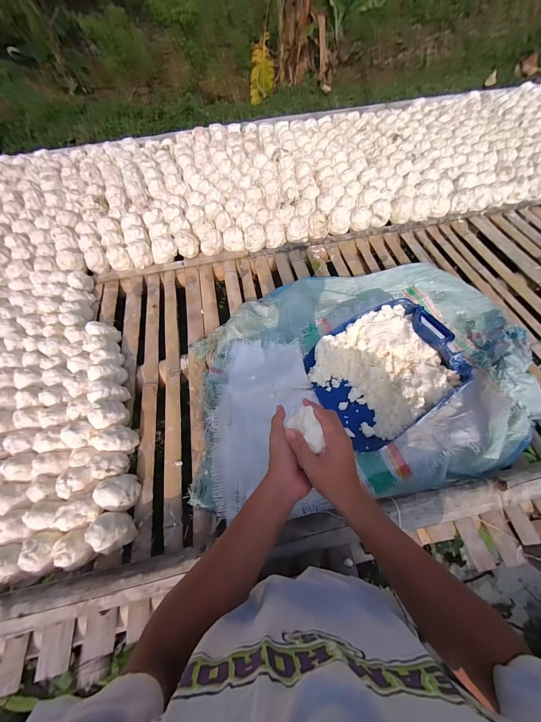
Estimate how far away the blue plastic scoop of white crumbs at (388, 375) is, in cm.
73.6
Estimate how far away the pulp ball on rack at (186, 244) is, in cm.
109.4
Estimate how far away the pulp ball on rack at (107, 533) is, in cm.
57.5
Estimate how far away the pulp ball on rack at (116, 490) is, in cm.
62.0
